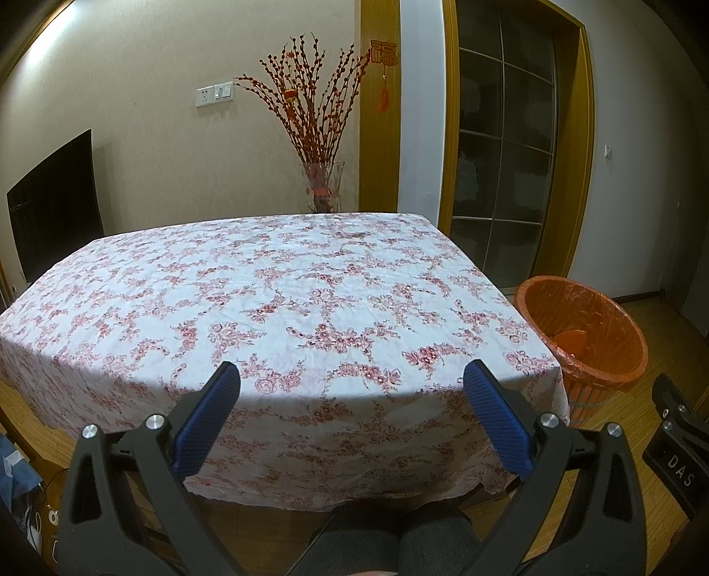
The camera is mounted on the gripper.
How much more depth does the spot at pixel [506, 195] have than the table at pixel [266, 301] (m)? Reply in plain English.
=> 1.08 m more distance.
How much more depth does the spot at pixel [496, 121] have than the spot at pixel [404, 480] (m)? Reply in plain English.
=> 0.86 m more distance.
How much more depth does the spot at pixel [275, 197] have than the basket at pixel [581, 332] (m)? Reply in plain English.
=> 0.69 m more distance.
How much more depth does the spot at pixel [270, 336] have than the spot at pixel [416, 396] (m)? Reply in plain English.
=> 0.06 m more distance.
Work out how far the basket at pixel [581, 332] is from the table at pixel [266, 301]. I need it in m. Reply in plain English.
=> They're about 0.55 m apart.
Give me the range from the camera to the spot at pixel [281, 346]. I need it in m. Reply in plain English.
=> 0.27 m or so.
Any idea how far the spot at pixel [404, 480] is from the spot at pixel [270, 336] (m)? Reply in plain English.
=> Straight line: 0.29 m.
